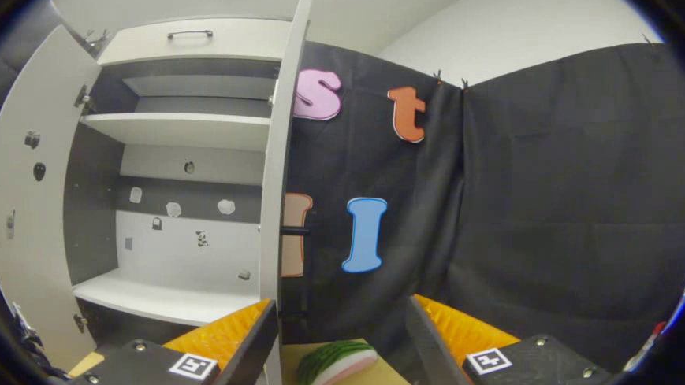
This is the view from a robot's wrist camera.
How far does the spot at pixel [430, 118] lie from the point of view of this shot in metres? The spot at pixel [430, 118] sits about 0.975 meters away.
Estimate how far from the lens the spot at pixel [339, 127] is. Answer in metres. 0.836 meters, roughly.
Report the depth value at the spot at pixel [382, 38]. Answer in metres. It's 2.008 meters away.
